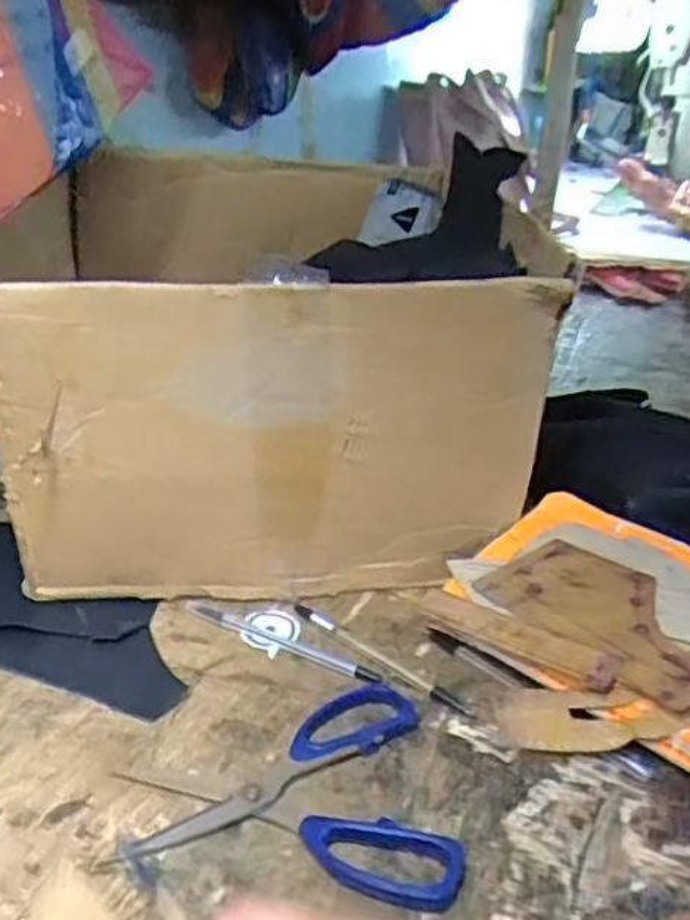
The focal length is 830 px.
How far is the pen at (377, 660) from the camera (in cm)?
53.5
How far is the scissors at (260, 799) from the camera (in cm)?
44.6
